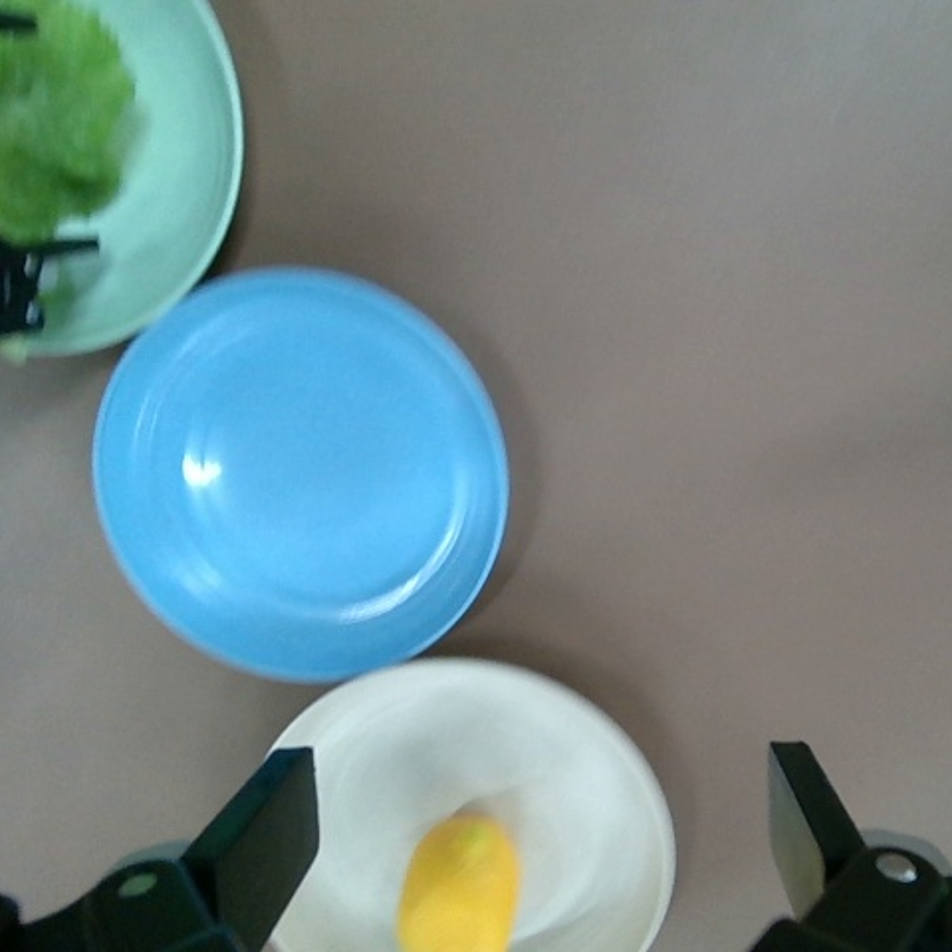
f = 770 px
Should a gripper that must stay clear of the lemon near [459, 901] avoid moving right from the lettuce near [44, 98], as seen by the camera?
yes

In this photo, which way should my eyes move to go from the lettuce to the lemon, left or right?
right

